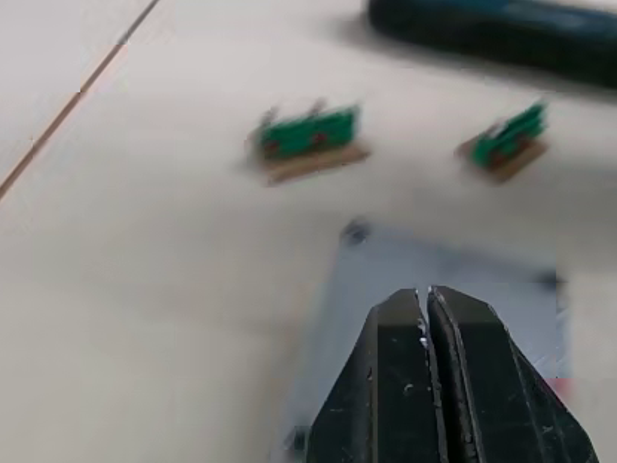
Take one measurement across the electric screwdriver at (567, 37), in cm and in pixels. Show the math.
Real span ≈ 3.9 cm
Endpoints: (560, 76), (575, 3)
Span in the image = √((575 - 560)² + (76 - 3)²) = 75 px
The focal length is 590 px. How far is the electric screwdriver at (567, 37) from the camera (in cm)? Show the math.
Depth = focal length × real span / span in the image = 590 × 3.9 / 75 = 30.7 cm
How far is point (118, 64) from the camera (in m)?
0.29
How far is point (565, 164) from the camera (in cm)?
29.4
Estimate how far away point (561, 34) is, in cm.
31.1
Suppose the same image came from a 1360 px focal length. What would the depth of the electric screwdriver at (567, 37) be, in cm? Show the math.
Depth = focal length × real span / span in the image = 1360 × 3.9 / 75 = 70.7 cm
